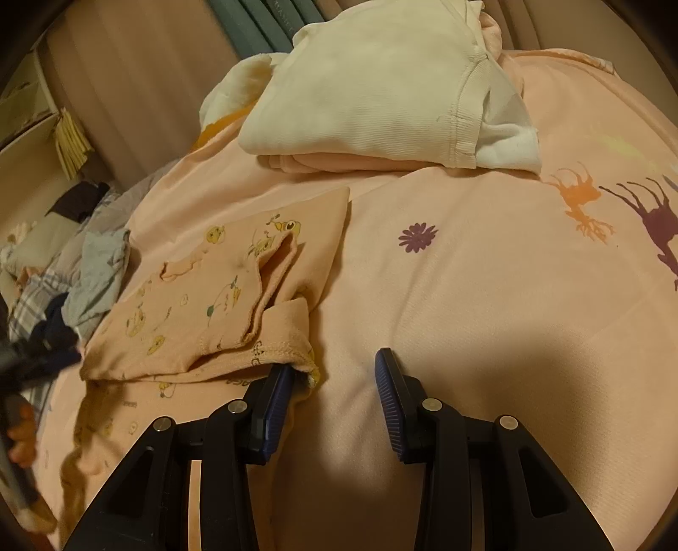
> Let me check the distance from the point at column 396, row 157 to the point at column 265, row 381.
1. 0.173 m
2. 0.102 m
1
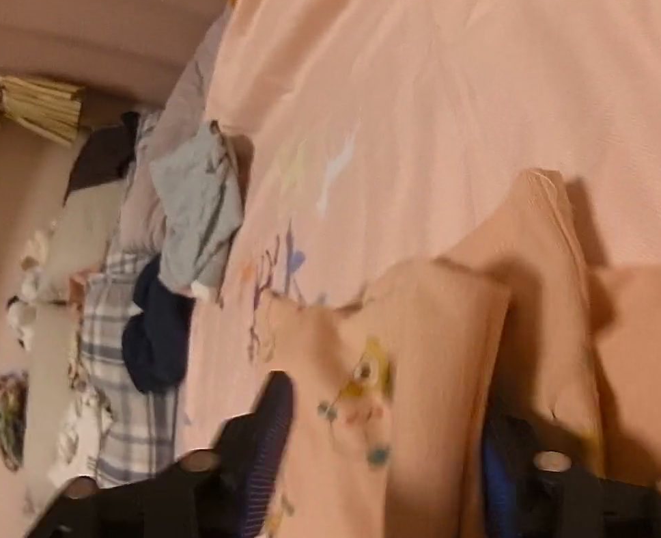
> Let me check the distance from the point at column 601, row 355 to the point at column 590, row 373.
0.008 m.
